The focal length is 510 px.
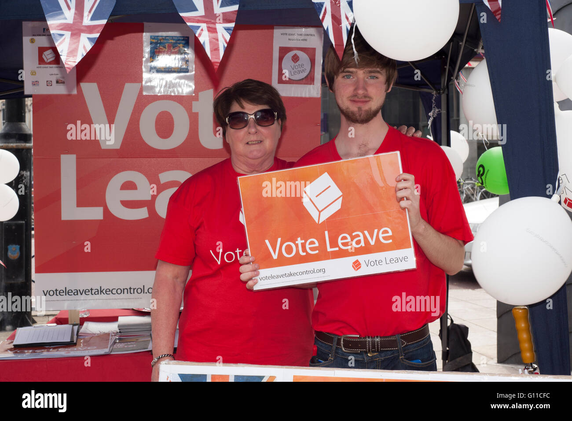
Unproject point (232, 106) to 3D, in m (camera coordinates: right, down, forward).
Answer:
(-0.24, -0.45, 2.22)

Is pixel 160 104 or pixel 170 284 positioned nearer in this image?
pixel 170 284

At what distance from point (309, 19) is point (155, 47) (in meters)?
1.07

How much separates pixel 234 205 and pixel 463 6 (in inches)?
99.2

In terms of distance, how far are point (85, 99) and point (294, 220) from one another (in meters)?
2.20

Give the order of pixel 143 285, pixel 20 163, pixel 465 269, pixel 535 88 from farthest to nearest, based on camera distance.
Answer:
pixel 465 269 > pixel 20 163 > pixel 143 285 > pixel 535 88

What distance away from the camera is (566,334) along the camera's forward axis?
215 centimetres

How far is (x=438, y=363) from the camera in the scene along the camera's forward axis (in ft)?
17.8

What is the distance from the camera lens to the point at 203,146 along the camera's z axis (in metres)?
3.50

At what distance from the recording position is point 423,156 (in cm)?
201

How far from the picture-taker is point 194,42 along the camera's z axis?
345cm

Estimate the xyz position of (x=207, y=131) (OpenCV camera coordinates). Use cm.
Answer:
(-54, -54, 350)

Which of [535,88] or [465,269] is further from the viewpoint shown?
[465,269]

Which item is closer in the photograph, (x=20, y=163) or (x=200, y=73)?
(x=200, y=73)

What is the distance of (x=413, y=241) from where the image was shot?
1.92 m

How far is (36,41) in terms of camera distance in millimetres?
3262

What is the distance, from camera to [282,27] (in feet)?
11.2

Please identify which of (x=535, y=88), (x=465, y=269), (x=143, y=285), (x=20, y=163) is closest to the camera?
(x=535, y=88)

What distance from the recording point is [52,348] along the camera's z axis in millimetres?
2986

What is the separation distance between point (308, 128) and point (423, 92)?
8.40ft

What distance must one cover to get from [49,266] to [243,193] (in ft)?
6.89

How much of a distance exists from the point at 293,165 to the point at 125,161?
1577 millimetres

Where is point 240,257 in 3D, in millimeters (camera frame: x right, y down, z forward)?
(-192, 196, 2119)
